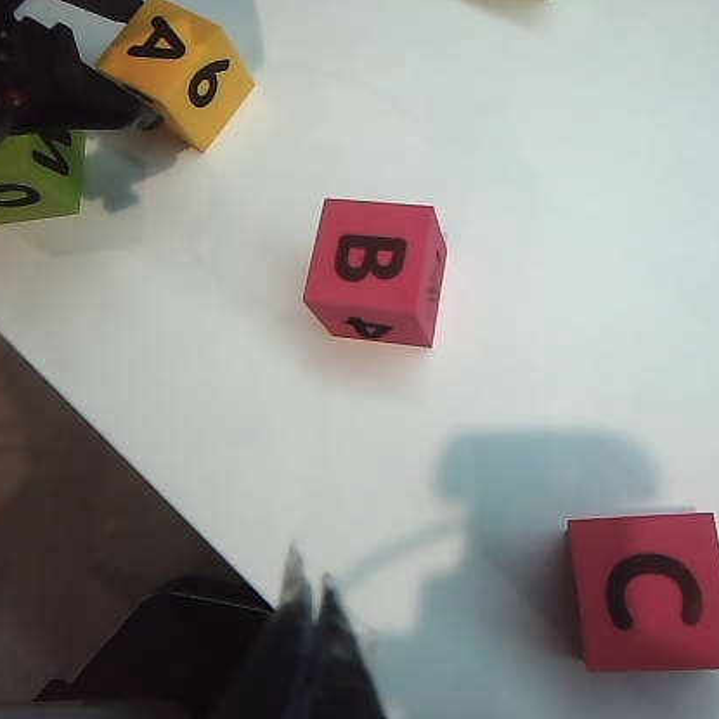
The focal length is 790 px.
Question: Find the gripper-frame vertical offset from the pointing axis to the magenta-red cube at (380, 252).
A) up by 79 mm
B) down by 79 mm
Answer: B)

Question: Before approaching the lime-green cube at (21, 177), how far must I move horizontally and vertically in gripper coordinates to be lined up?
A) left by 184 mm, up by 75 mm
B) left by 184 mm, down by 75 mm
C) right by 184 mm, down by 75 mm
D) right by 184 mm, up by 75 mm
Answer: B)

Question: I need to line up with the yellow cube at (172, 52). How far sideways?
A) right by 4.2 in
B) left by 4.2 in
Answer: B)

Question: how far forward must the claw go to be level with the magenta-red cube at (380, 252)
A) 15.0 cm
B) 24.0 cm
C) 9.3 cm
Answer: B)

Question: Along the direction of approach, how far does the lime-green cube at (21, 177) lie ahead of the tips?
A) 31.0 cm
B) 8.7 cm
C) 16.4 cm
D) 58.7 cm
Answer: A)

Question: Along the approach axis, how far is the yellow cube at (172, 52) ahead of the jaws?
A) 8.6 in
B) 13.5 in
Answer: B)

